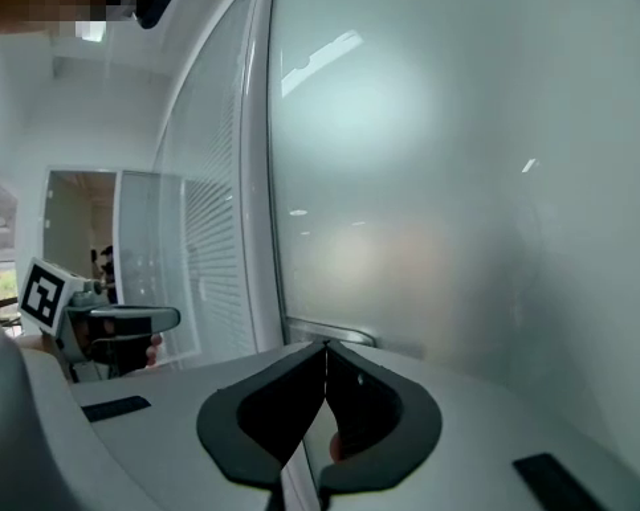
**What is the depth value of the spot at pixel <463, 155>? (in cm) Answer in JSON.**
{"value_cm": 15.5}

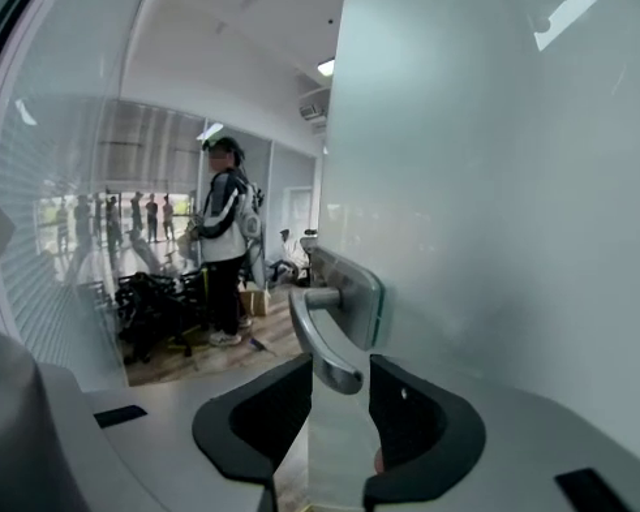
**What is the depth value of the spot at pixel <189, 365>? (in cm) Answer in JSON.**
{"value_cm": 125.4}

